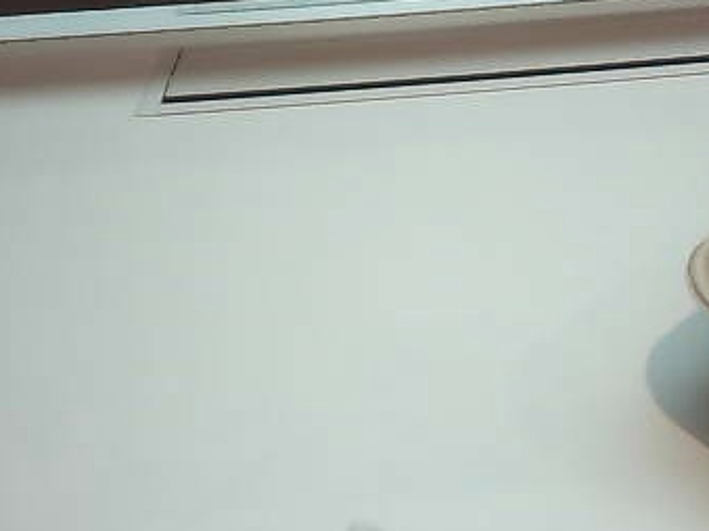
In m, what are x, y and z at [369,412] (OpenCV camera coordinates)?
(0.005, 0.052, 0.337)

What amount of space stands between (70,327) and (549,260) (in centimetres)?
20.4

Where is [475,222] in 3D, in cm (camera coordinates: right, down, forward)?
(5.7, -2.0, 44.4)

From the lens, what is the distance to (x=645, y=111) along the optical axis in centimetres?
53.0

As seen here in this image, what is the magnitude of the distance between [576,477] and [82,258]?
10.03 inches

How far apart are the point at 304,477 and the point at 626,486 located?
4.09 inches

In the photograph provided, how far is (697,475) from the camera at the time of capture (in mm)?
297

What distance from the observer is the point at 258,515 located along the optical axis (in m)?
0.302

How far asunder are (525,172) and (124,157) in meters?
0.222

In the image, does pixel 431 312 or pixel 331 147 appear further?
pixel 331 147

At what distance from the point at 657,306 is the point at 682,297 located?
1.3 centimetres

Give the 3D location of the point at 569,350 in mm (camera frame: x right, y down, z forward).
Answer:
(82, 32, 356)

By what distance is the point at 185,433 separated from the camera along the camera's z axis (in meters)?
0.338

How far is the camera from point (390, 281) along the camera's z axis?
16.07 inches

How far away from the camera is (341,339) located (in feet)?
1.234

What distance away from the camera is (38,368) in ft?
1.242

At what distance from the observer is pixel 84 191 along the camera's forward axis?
504 mm

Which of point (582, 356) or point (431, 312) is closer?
point (582, 356)

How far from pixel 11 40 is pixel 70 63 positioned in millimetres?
80

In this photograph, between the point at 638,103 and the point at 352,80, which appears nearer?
the point at 638,103

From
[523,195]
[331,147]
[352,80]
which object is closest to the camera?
[523,195]

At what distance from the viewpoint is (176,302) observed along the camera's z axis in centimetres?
40.9

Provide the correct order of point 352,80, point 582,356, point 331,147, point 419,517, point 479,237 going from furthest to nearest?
point 352,80 > point 331,147 > point 479,237 > point 582,356 > point 419,517
